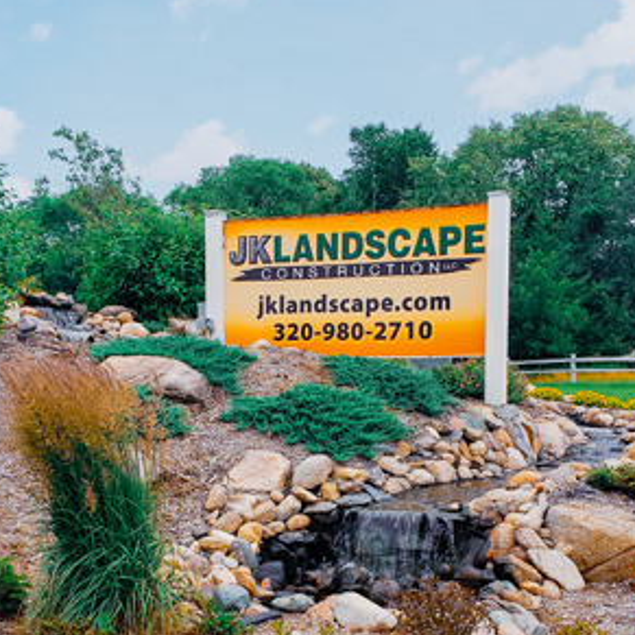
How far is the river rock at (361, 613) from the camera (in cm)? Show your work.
Opposite edges: (333, 615), (396, 618)
Physical size ≈ 38.6 cm
Apparent size = √((396 − 333)² + (618 − 615)²) = 63 px
Focal length ≈ 870 px
Distance from the camera = focal length × physical size ÷ apparent size = 870 × 38.6 ÷ 63 = 533.0 cm
